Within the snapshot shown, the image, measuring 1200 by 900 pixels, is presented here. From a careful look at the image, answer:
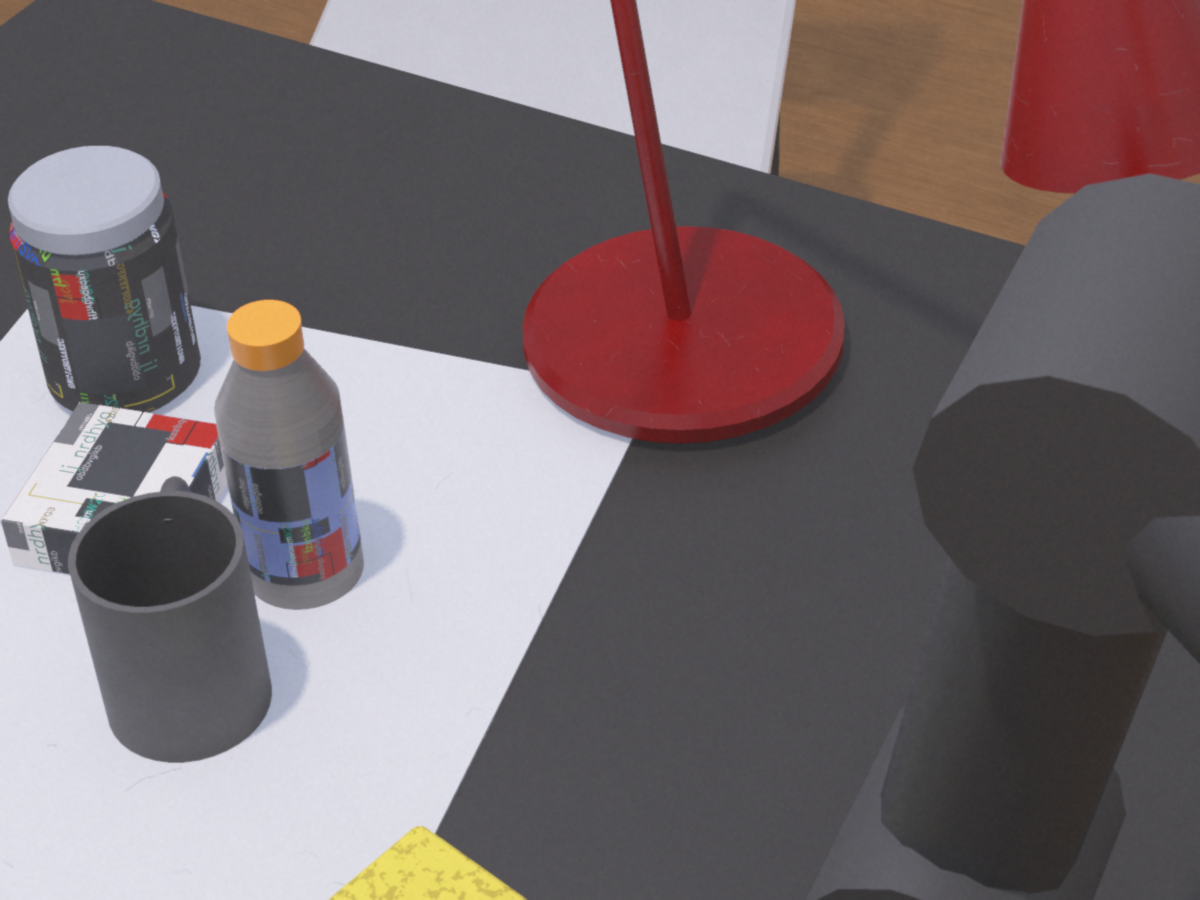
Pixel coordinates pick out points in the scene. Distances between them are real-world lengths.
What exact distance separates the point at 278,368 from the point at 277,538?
8.5 cm

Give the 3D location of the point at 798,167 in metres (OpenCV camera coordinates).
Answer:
(0.235, -0.334, 2.812)

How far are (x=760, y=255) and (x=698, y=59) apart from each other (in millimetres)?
993

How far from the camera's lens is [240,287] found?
3.996ft

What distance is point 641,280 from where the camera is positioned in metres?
1.177

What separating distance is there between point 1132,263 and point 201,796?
0.493 m

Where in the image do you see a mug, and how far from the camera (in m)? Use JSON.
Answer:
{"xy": [181, 650], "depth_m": 0.934}

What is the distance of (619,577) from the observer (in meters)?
1.050

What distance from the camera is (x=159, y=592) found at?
1.001 m

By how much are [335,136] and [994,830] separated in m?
0.710

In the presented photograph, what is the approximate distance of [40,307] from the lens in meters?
1.099

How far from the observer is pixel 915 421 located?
1.120 metres

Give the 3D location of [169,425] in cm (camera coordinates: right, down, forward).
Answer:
(-19.8, -1.1, 109.2)

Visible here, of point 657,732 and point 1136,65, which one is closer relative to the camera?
point 1136,65

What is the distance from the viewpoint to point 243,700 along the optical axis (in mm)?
972

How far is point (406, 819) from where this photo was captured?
0.949m

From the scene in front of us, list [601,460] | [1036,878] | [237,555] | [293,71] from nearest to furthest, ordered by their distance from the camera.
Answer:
[1036,878], [237,555], [601,460], [293,71]
